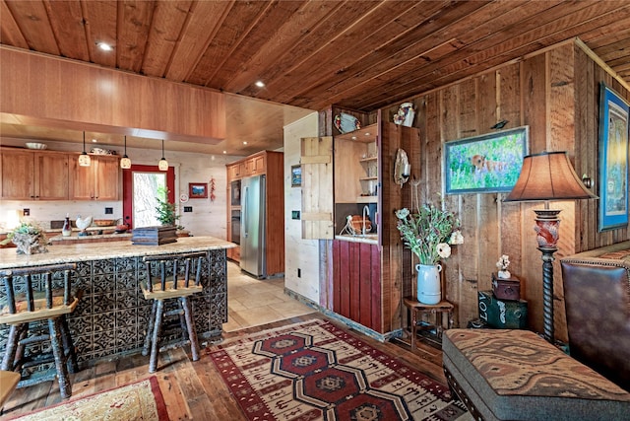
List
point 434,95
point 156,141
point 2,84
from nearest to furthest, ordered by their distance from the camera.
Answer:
point 2,84 → point 434,95 → point 156,141

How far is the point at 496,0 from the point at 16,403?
12.9ft

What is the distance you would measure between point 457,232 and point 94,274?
3.12 m

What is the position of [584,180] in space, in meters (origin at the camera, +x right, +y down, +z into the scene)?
(2.04, -0.22, 2.27)

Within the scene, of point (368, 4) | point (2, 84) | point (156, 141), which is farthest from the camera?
point (156, 141)

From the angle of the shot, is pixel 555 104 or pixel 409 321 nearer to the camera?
pixel 555 104

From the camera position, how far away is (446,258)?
297 centimetres

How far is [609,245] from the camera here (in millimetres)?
2652

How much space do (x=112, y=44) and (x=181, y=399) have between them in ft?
8.32

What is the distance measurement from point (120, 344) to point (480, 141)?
3.58 metres

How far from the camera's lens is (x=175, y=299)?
112 inches

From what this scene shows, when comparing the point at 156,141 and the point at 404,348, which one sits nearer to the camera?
the point at 404,348

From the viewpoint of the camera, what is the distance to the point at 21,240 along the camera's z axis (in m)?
2.37

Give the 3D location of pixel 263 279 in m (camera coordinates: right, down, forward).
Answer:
(-0.93, 1.23, 5.38)

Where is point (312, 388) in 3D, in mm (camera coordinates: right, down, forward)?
(-17, 1262, 2127)

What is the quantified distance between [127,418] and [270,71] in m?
2.72

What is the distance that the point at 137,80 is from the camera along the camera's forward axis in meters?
2.64

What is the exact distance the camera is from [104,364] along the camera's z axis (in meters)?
2.47

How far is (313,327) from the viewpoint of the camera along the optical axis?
3209 millimetres

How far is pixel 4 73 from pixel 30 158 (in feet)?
12.7

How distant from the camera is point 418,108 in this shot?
3199 millimetres

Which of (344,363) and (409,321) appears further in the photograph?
(409,321)

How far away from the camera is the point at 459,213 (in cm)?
282
